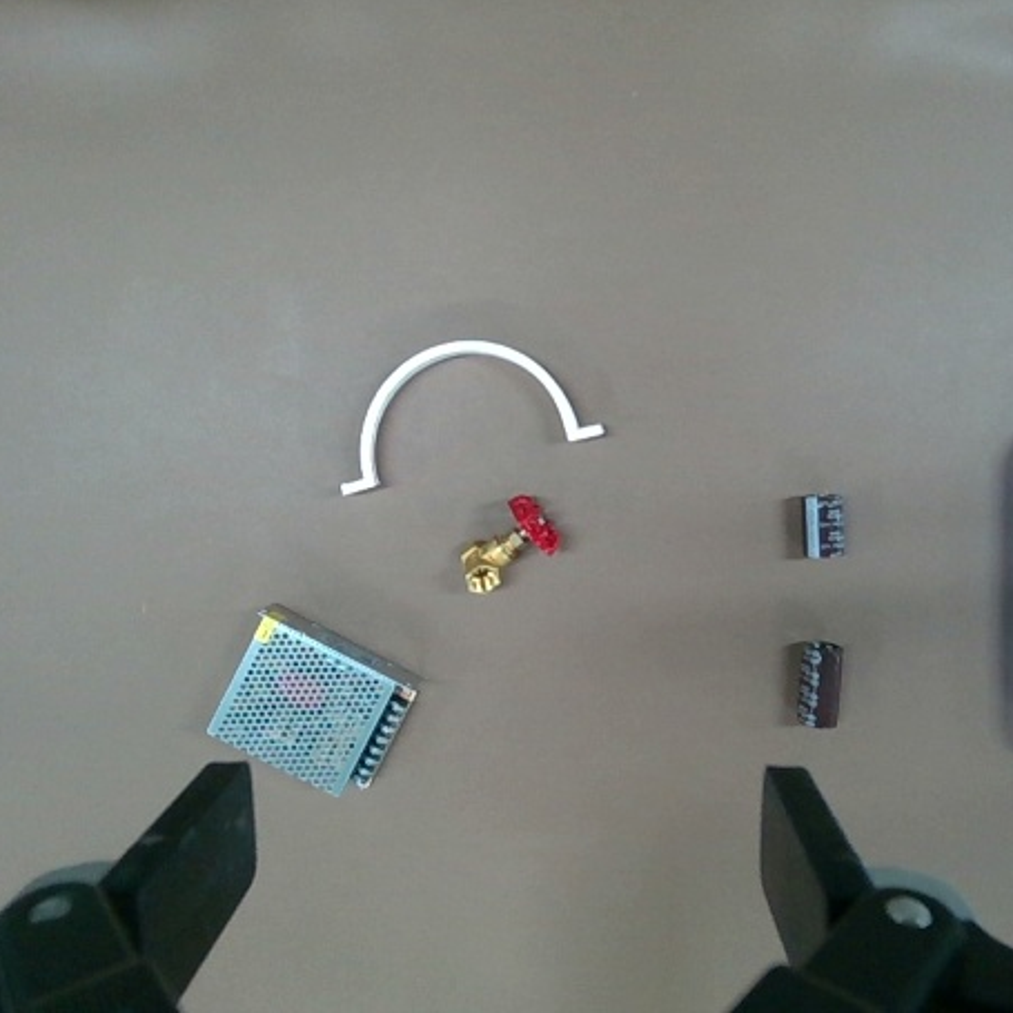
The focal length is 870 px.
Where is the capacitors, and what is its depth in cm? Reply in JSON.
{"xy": [815, 682], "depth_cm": 65.2}
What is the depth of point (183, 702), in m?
0.668
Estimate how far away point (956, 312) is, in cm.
66.7
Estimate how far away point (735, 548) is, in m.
0.672
